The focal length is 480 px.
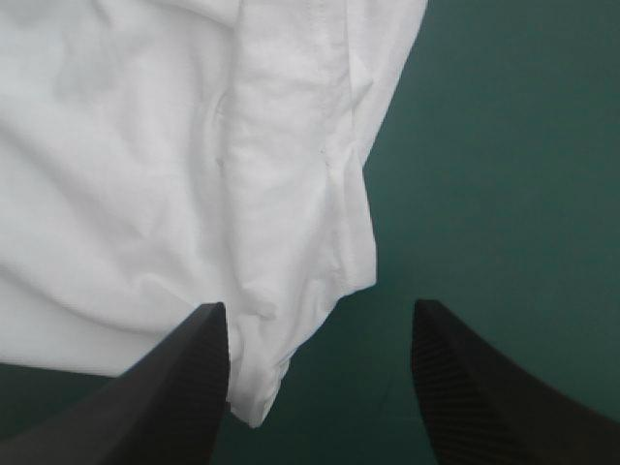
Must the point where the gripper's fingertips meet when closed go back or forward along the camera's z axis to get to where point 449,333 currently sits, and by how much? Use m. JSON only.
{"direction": "back", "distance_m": 0.024}

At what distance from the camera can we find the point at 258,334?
0.767ft

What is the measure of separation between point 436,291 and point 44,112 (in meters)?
0.240

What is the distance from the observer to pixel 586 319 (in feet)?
0.856

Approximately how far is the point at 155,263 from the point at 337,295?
10.1 cm

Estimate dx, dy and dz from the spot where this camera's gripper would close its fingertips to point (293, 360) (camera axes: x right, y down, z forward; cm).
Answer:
(-1.0, 5.1, 14.2)

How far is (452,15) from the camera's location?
0.269 m

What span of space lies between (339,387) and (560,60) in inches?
8.54

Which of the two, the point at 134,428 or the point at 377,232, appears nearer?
the point at 134,428

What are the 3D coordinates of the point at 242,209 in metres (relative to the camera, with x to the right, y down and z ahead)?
(-0.036, 0.000, 0.256)

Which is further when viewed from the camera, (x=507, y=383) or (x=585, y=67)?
(x=585, y=67)

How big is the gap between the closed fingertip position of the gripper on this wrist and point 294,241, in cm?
13.2

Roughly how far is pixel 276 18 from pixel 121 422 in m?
0.230

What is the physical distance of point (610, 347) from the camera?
260 millimetres

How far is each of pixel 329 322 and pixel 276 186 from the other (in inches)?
3.17

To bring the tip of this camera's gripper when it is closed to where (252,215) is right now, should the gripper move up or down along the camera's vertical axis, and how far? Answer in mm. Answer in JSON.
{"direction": "up", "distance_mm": 29}

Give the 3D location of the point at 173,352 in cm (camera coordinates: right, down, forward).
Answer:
(-2.6, 2.7, 9.3)

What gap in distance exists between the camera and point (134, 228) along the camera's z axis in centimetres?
26.4

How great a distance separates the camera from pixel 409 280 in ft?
0.868

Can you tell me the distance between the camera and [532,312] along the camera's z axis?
262 mm

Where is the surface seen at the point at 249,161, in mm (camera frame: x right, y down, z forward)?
(-32, -26, 256)

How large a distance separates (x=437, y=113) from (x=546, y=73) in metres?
0.064

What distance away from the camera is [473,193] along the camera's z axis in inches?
10.45

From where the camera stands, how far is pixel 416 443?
0.854 feet

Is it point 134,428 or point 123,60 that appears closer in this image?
point 134,428
